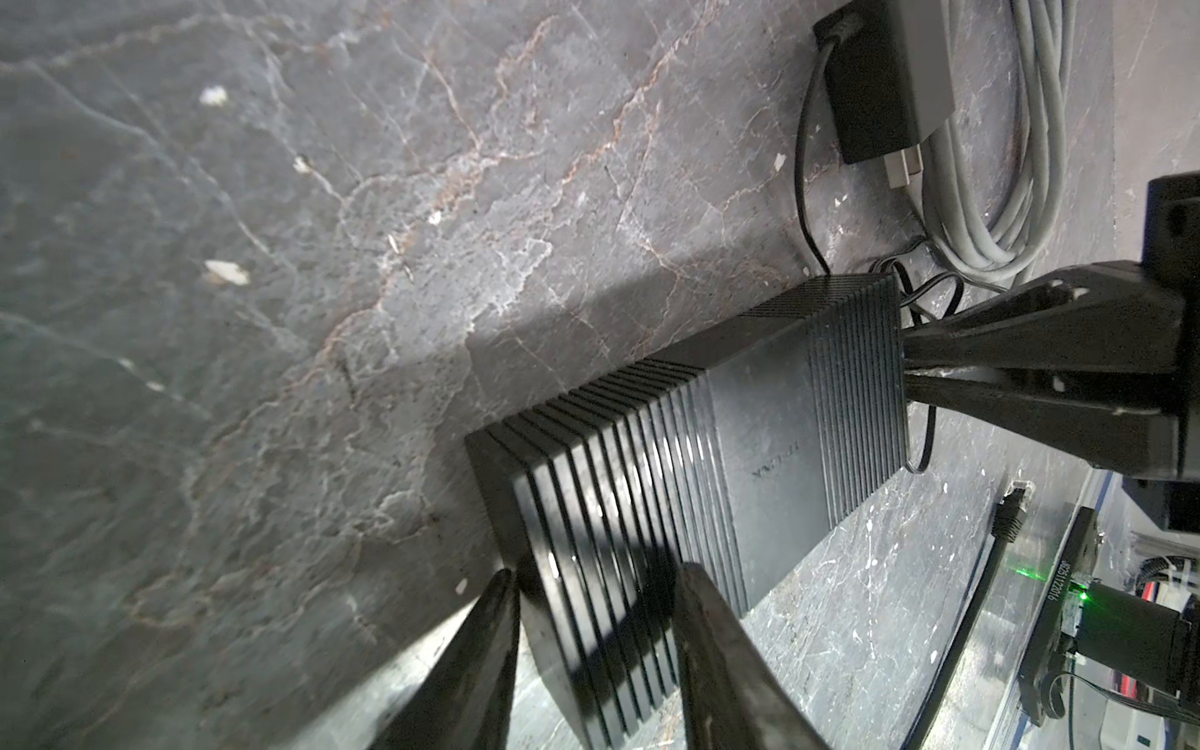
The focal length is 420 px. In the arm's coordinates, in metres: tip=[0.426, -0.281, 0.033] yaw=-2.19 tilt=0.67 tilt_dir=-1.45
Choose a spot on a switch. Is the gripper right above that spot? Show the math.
Switch: at (682, 481)
Spot straight below the gripper: (594, 598)
Offset right in the picture ~ 0.017 m
Offset up in the picture ~ 0.024 m
Picture right, in the arm's axes = (cos(yaw), sin(yaw)) = (cos(-2.19), sin(-2.19)) = (-0.580, -0.814)
Picture up, in the arm's axes = (-sin(yaw), cos(yaw)) = (0.814, -0.580)
Move = offset right * picture right + offset up * picture up = 0.017 * (-0.580, -0.814) + 0.024 * (0.814, -0.580) = (0.010, -0.028) m
Goal = tip + move = (0.426, -0.281) + (0.010, -0.028) = (0.436, -0.309) m
Length of the move = sqrt(0.010**2 + (-0.028)**2) = 0.030 m
Lined up (within 0.02 m)? 0.030 >= 0.02, so no
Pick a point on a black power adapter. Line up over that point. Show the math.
Black power adapter: at (869, 97)
Spot straight below the gripper: (594, 598)
Offset right in the picture ~ 0.111 m
Offset up in the picture ~ 0.133 m
Picture right, in the arm's axes = (cos(yaw), sin(yaw)) = (cos(-2.19), sin(-2.19)) = (-0.580, -0.814)
Picture up, in the arm's axes = (-sin(yaw), cos(yaw)) = (0.814, -0.580)
Move = offset right * picture right + offset up * picture up = 0.111 * (-0.580, -0.814) + 0.133 * (0.814, -0.580) = (0.044, -0.167) m
Goal = tip + move = (0.426, -0.281) + (0.044, -0.167) = (0.470, -0.448) m
Length of the move = sqrt(0.044**2 + (-0.167)**2) = 0.173 m
Lined up already (within 0.02 m)? 0.173 >= 0.02, so no
